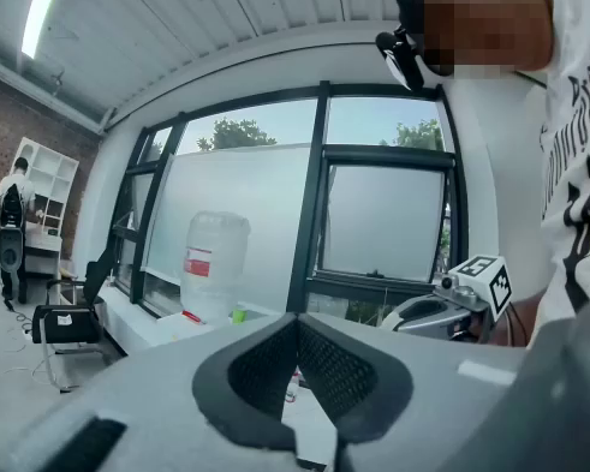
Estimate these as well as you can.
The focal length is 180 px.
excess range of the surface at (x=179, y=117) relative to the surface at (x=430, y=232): 2.3 ft
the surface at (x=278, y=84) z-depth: 4.2 ft
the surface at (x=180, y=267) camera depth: 4.8 ft
